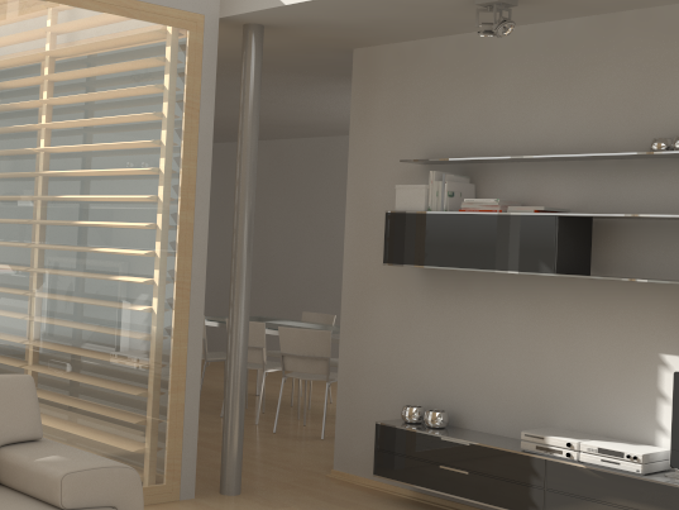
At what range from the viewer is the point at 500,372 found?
6.15m

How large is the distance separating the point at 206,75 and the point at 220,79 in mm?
2471

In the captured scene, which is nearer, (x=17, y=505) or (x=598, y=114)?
(x=17, y=505)

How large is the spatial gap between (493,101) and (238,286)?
70.1 inches

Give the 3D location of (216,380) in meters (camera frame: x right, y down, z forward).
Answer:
(-1.27, 1.29, 11.66)

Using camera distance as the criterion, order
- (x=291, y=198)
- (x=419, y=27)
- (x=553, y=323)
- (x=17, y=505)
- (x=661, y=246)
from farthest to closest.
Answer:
(x=291, y=198) > (x=419, y=27) > (x=553, y=323) > (x=661, y=246) > (x=17, y=505)

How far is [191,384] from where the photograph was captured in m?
6.27

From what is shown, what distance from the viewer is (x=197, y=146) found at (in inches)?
245

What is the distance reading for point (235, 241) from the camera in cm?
643

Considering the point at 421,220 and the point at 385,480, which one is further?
the point at 385,480

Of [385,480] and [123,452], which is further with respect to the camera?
[385,480]

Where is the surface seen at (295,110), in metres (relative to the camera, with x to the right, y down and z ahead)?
(-0.42, -1.36, 10.53)

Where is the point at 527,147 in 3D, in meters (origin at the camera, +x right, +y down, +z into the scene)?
(1.02, -0.58, 6.06)

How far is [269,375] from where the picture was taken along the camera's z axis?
1233 centimetres

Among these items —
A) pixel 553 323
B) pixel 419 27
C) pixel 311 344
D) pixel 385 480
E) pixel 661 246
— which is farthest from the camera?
pixel 311 344

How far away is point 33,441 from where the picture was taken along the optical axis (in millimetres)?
4680

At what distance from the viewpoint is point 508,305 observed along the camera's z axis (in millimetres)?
6120

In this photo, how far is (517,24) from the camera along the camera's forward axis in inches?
240

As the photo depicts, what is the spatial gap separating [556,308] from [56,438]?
266 cm

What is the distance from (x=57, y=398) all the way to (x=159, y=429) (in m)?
0.66

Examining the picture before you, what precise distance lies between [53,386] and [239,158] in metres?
1.67

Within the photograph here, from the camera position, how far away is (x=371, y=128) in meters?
6.94

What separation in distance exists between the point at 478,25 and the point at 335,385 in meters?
6.71
